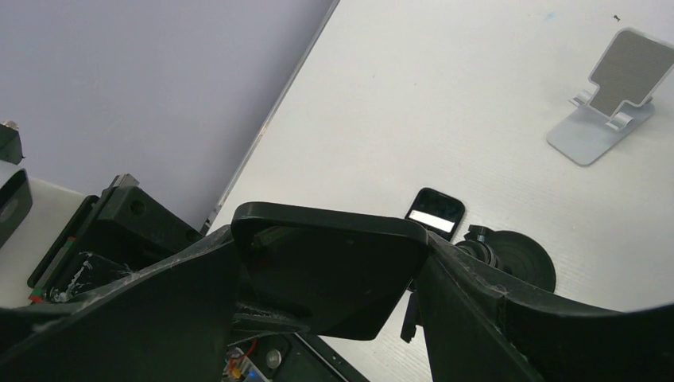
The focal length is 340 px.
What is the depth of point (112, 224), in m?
0.165
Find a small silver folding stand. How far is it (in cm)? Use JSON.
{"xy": [633, 68], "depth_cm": 36.9}
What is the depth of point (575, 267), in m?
0.420
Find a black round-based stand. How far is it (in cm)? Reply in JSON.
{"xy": [520, 255], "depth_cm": 43.8}
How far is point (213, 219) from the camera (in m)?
0.780
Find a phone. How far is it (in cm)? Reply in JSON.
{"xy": [436, 211], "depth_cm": 51.5}
